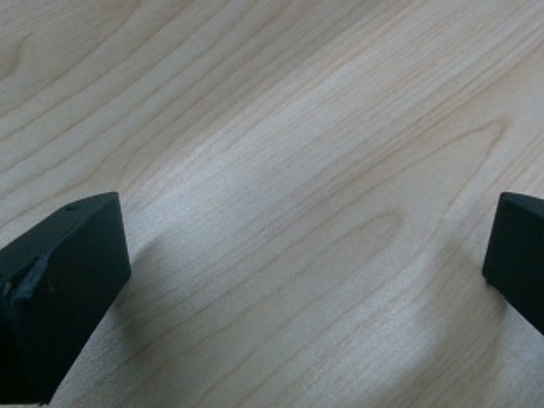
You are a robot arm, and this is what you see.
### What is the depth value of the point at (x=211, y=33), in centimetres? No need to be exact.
Depth: 17 centimetres.

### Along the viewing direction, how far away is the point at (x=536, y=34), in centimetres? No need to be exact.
It's 16 centimetres away.

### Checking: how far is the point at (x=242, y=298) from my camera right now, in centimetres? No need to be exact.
Its depth is about 12 centimetres.

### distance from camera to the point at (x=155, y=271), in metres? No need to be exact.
Approximately 0.13 metres.

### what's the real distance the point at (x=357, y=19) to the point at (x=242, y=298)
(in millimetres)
roughly 135 millimetres

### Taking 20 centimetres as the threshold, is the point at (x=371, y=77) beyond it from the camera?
nope

